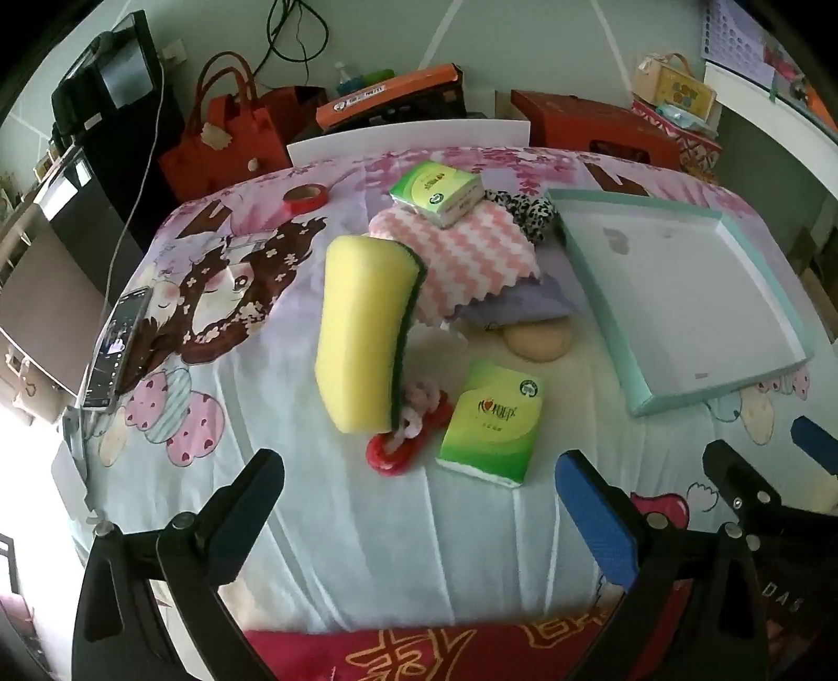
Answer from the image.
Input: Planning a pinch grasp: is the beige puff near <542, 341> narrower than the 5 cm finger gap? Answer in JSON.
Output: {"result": true}
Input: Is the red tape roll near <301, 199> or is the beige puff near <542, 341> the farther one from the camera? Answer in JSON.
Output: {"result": "red tape roll"}
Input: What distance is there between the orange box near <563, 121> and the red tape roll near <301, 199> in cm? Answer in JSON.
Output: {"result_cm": 46.2}
